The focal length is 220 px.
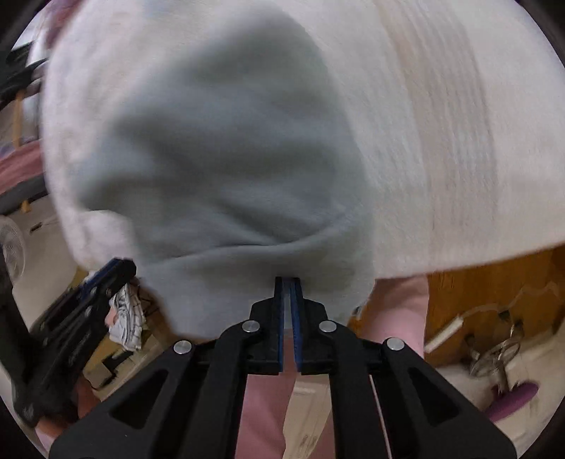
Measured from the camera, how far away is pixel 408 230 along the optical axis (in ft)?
0.46

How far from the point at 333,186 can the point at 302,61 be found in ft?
0.28

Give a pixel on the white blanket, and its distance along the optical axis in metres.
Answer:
[441,123], 0.100 metres

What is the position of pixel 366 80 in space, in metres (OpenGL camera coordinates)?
(0.054, 0.096, -0.107)

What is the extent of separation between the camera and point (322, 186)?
132 millimetres

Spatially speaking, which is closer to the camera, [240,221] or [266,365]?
[266,365]

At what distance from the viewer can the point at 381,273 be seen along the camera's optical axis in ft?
0.53

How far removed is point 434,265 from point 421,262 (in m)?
0.01

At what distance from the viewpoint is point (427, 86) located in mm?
93

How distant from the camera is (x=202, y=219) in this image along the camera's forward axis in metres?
0.15

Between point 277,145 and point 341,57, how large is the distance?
7.7 cm

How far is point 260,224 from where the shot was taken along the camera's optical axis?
0.14 metres

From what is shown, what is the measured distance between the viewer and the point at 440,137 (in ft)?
0.34

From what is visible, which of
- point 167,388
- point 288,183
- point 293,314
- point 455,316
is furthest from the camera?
point 455,316

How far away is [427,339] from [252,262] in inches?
36.69

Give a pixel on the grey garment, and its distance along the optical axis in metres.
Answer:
(218, 159), 0.133 metres

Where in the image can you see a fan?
[10,247]

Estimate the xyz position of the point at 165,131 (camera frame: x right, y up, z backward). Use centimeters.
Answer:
(-8.4, 7.3, -13.2)

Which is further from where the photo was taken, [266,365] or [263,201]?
[263,201]

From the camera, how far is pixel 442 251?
0.447 feet
